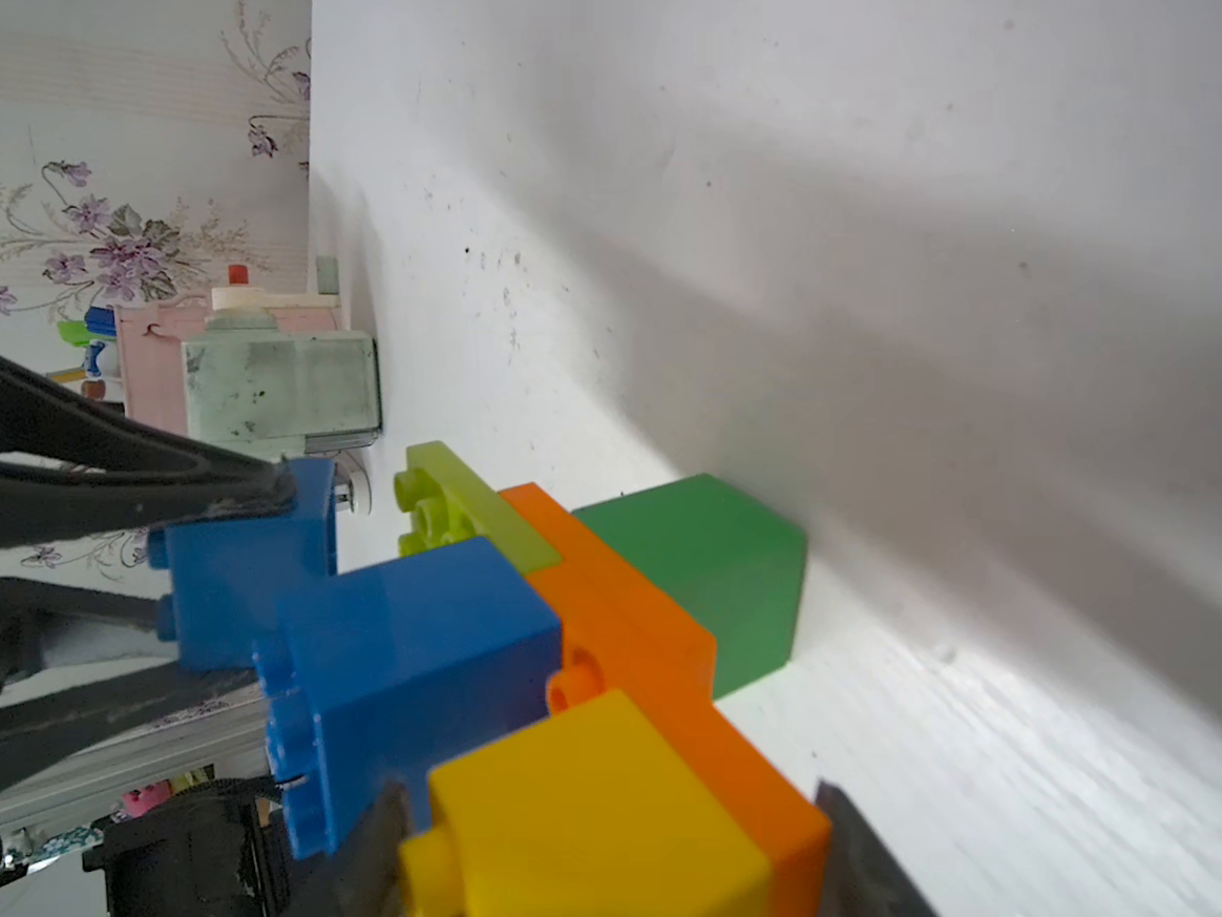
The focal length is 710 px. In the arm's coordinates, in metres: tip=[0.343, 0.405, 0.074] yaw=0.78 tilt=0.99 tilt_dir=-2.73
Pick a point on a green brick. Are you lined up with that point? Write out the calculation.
Green brick: at (724, 568)
Where the gripper would land, going straight down: (895, 681)
Offset right in the picture ≈ -0.023 m
Offset up in the picture ≈ 0.018 m
Picture right, in the arm's axes = (cos(yaw), sin(yaw)) = (cos(0.78), sin(0.78)) = (0.711, 0.703)
Picture up, in the arm's axes = (-sin(yaw), cos(yaw)) = (-0.703, 0.711)
Move = offset right × picture right + offset up × picture up = -0.023 × (0.711, 0.703) + 0.018 × (-0.703, 0.711) = (-0.029, -0.003) m
New position = tip + move = (0.343, 0.405) + (-0.029, -0.003) = (0.314, 0.402) m
Distance to move = √((-0.029)² + (-0.003)²) = 0.029 m
Lined up (within 0.02 m)? 0.029 ≥ 0.02, so no
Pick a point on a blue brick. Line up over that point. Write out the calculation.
Blue brick: at (409, 660)
Where the gripper would land, going straight down: (895, 681)
Offset right in the picture ≈ -0.021 m
Offset up in the picture ≈ 0.019 m
Picture right, in the arm's axes = (cos(yaw), sin(yaw)) = (cos(0.78), sin(0.78)) = (0.711, 0.703)
Picture up, in the arm's axes = (-sin(yaw), cos(yaw)) = (-0.703, 0.711)
Move = offset right × picture right + offset up × picture up = -0.021 × (0.711, 0.703) + 0.019 × (-0.703, 0.711) = (-0.028, -0.001) m
New position = tip + move = (0.343, 0.405) + (-0.028, -0.001) = (0.315, 0.404) m
Distance to move = √((-0.028)² + (-0.001)²) = 0.028 m
Lined up to begin with (within 0.02 m)? 0.028 ≥ 0.02, so no
